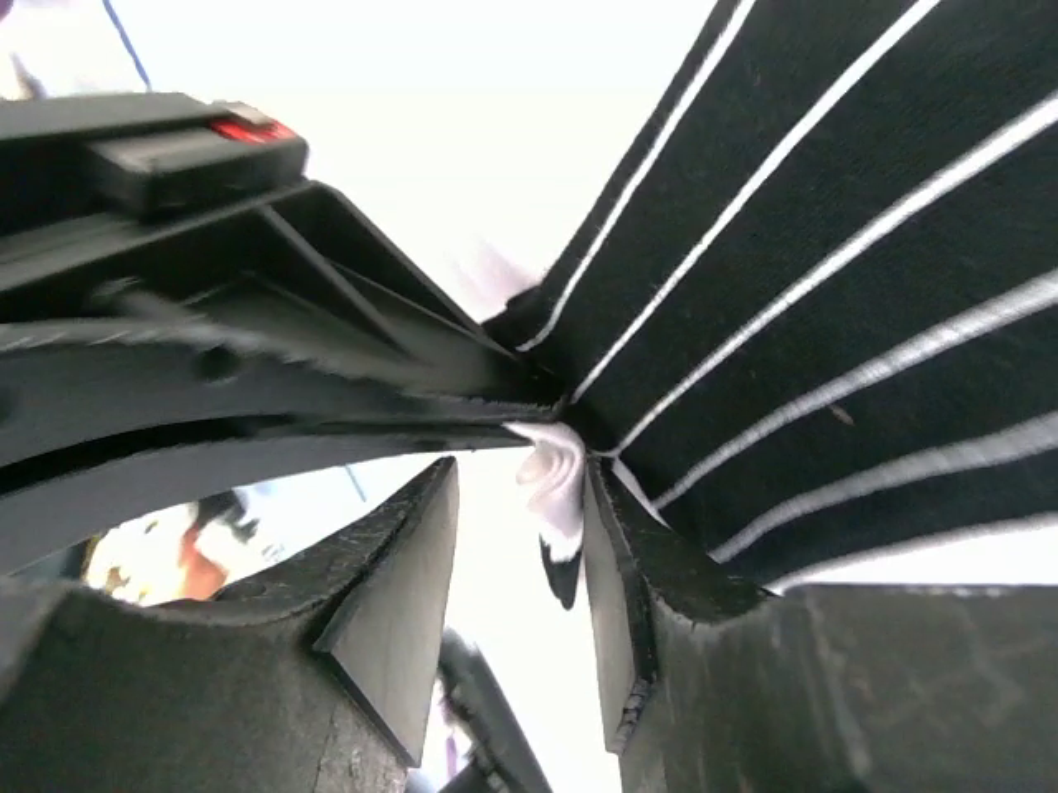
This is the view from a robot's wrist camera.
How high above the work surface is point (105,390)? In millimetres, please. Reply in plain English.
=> It's 94 mm up.
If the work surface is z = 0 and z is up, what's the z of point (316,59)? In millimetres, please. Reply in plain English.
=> It's 0 mm up.
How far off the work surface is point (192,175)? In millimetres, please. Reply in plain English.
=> It's 64 mm up.
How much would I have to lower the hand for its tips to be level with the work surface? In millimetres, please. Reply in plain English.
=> The tips are 30 mm up.
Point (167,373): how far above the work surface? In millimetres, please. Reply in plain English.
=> It's 85 mm up.
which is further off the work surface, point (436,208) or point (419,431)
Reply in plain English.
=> It's point (419,431).
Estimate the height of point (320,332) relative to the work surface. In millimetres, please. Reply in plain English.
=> It's 54 mm up.
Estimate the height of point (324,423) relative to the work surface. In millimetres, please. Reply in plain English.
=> It's 62 mm up.
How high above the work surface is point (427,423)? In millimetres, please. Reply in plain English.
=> Its height is 42 mm.
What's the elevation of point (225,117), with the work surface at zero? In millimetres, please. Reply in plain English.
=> It's 48 mm up.
